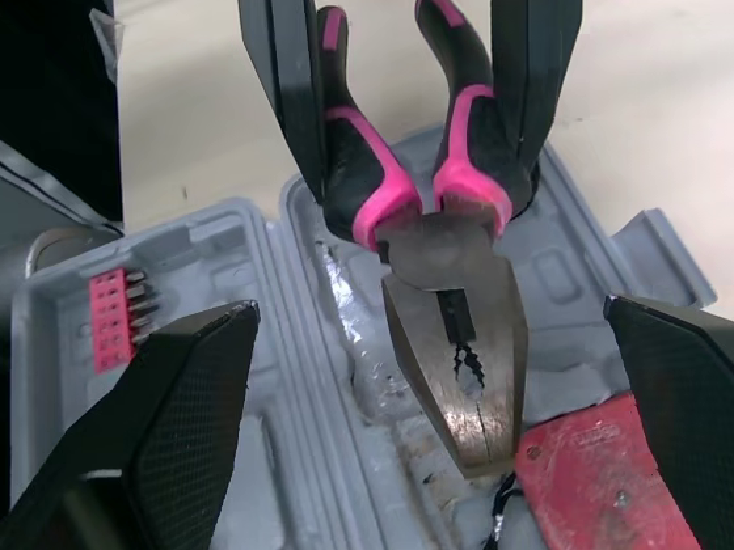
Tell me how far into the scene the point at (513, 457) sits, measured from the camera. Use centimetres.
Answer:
9.3 cm
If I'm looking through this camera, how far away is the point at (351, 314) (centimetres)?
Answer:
21.6 cm
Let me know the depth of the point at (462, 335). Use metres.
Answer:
0.103 m
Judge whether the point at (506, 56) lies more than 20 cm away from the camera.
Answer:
no
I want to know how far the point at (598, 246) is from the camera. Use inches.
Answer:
7.9 in
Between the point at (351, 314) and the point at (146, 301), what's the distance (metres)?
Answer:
0.093 m
